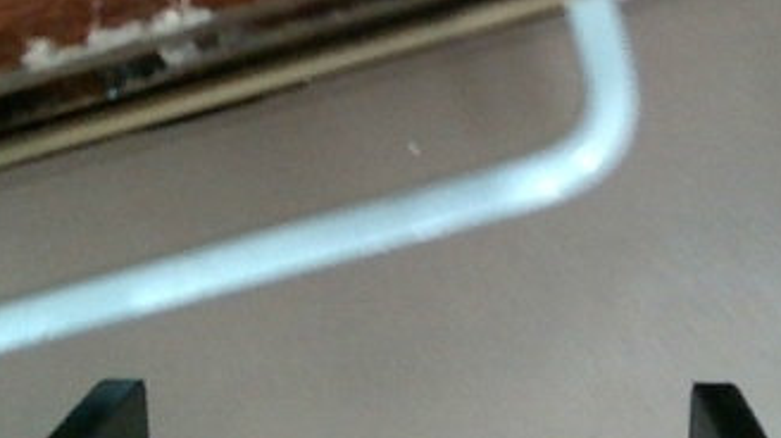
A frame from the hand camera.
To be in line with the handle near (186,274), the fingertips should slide 3.9 cm left.
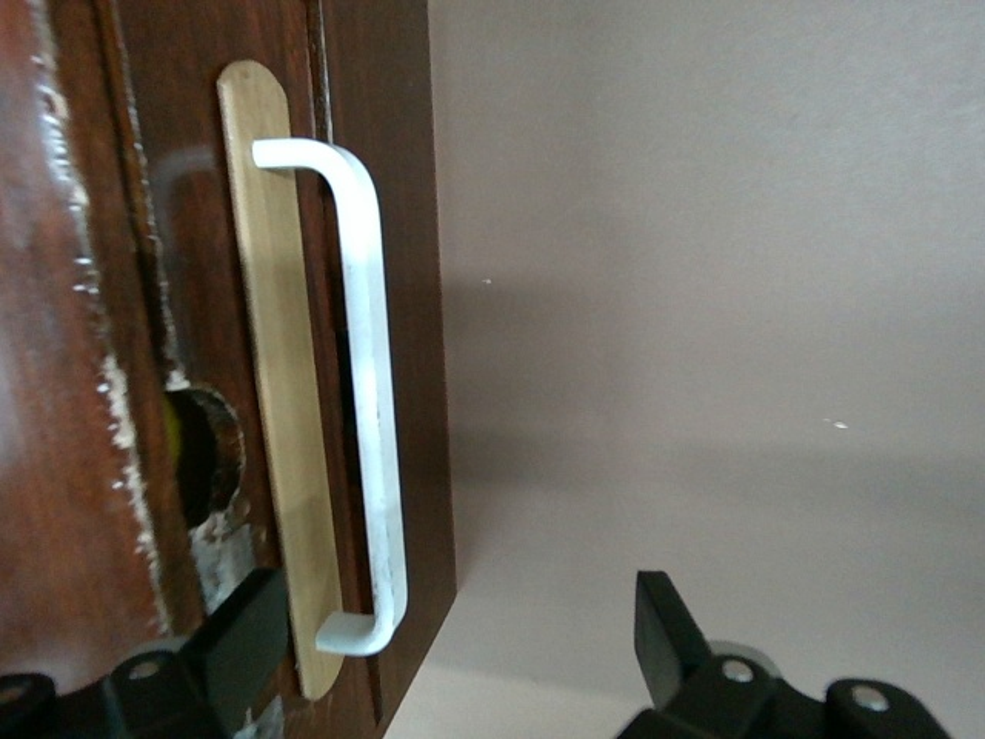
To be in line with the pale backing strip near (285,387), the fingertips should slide 5.5 cm left.
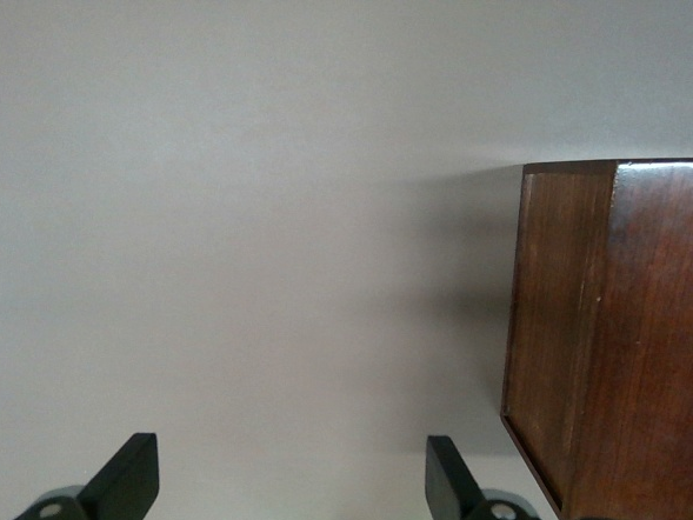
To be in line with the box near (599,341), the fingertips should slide 25.0 cm right.
